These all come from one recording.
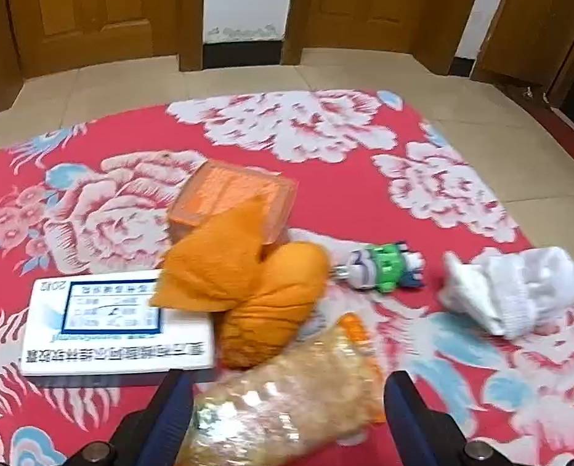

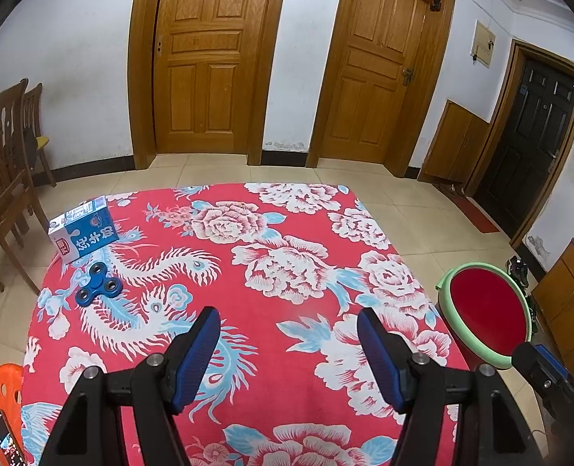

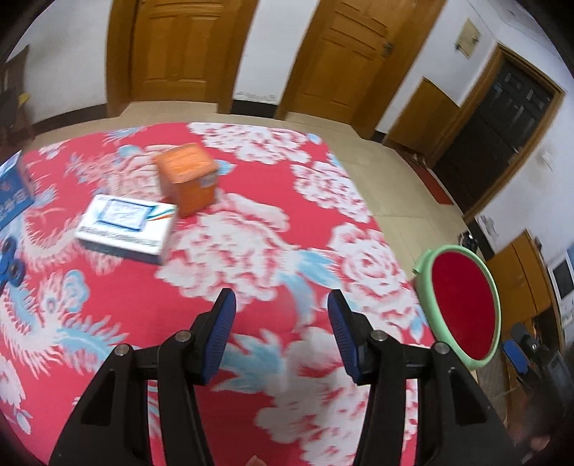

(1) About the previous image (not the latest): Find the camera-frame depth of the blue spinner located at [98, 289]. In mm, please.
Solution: Depth: 234 millimetres.
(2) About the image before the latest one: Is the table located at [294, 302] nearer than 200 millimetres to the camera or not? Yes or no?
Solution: no
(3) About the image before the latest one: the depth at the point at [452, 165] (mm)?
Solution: I'd estimate 2027 millimetres.
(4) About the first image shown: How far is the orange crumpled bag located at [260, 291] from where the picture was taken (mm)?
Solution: The orange crumpled bag located at [260, 291] sits about 145 millimetres away.
